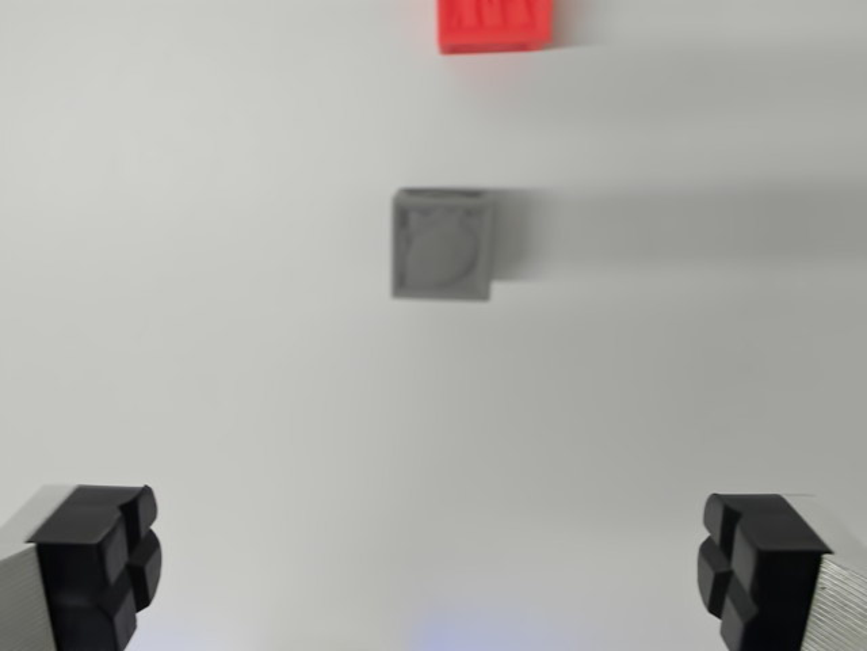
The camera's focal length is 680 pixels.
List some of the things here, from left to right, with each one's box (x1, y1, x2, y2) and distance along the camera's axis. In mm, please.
- gray cube: [393, 189, 496, 300]; 356 mm
- red block: [439, 0, 553, 54]; 330 mm

